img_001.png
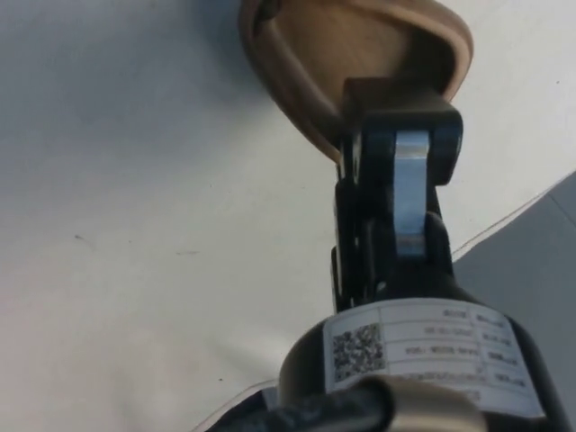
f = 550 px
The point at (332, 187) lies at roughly 37 centimetres from the camera.
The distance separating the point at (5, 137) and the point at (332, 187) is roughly 20 centimetres.
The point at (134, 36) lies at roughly 23 centimetres from the camera.
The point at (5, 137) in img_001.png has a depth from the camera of 24 centimetres.
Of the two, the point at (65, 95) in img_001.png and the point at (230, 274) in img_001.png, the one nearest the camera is the point at (65, 95) in img_001.png.
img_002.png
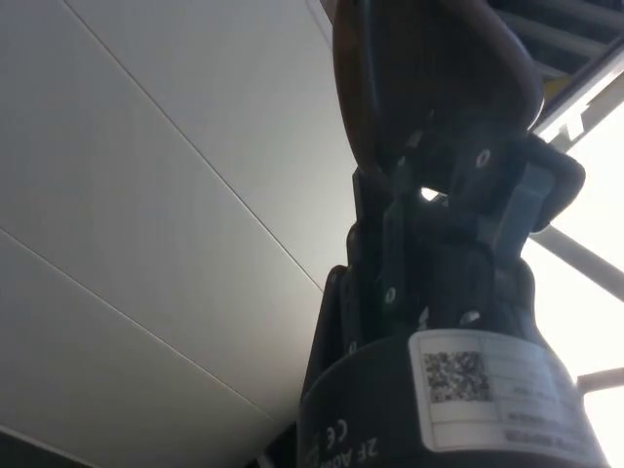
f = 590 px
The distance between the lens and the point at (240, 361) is 169 centimetres.
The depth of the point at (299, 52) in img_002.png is 125 centimetres.
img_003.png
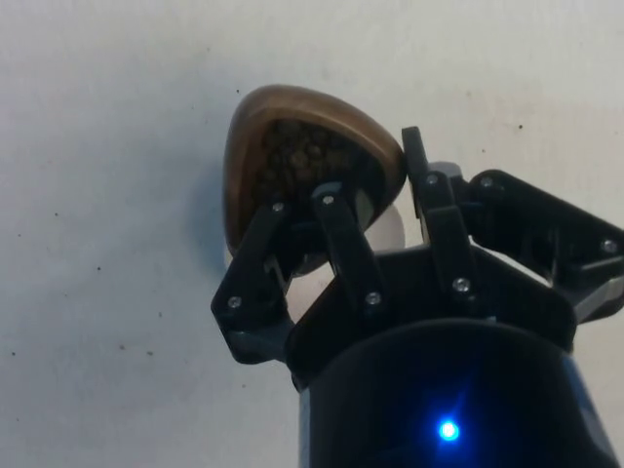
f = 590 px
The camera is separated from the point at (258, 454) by 54 centimetres.
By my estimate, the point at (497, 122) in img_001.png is 38 centimetres from the camera.
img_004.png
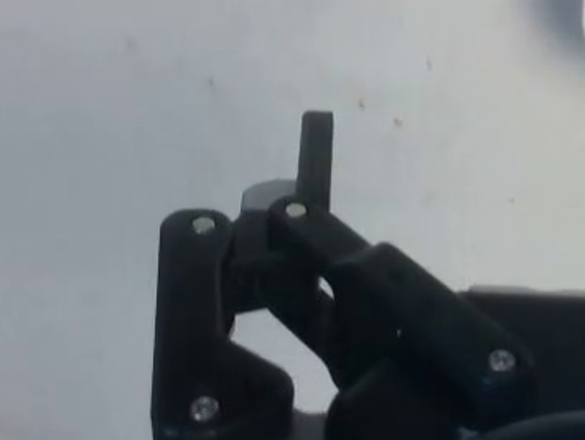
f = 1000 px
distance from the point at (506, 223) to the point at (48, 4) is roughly 27 centimetres
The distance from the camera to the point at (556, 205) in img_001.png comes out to 106 centimetres.
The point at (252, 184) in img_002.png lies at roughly 138 centimetres from the camera.
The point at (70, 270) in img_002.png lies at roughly 128 centimetres from the camera.
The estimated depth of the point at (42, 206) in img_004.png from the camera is 61 centimetres.
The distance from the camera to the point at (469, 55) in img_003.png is 39 centimetres.
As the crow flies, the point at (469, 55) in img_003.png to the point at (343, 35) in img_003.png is 8 centimetres.
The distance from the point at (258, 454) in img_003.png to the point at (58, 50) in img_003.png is 37 centimetres.
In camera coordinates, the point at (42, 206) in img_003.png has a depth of 41 centimetres.
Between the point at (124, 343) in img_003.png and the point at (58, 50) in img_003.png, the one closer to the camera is the point at (58, 50) in img_003.png.
